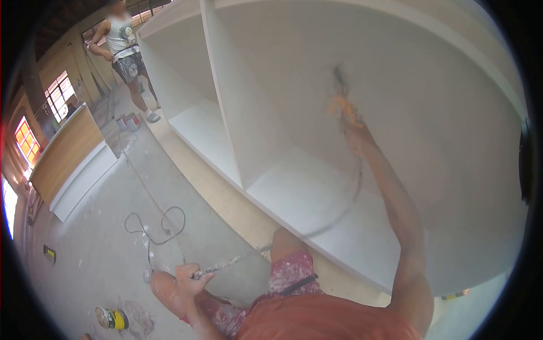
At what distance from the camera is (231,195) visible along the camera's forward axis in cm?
96.1

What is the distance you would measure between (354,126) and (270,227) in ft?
2.12

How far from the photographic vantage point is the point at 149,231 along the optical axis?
35.75 inches

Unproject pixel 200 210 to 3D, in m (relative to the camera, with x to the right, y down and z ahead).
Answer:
(-0.417, 0.292, 0.974)

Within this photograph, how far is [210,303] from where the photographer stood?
0.40m

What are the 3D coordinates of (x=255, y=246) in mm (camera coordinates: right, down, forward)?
(-67, 419, 803)

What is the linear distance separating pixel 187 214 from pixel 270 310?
80.3 cm

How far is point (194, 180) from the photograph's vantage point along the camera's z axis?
106.3 centimetres

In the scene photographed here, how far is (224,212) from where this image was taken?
3.026ft

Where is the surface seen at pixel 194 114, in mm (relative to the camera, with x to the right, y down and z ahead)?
(-483, -310, 1017)

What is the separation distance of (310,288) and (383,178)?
45.5 cm

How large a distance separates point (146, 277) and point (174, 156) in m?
0.91

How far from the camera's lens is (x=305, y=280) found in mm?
519

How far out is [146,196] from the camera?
3.568 feet

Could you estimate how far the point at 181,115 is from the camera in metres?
1.07

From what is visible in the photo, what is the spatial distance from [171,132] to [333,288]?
1.67 m

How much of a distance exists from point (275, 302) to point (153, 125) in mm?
1921

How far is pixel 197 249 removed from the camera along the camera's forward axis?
83.3 cm
